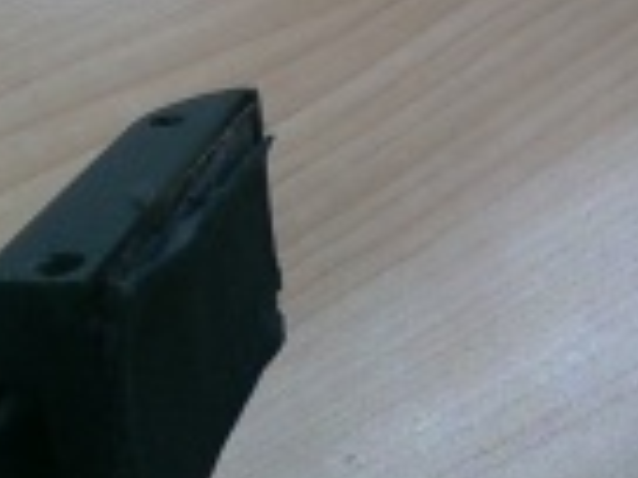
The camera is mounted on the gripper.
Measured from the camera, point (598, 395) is 7.2 inches away.
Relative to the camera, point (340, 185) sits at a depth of 8.5 inches.
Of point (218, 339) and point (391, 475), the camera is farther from point (391, 475).
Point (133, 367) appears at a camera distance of 3.1 inches.
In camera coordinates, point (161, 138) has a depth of 3.9 inches.
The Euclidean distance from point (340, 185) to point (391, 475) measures 2.5 inches.
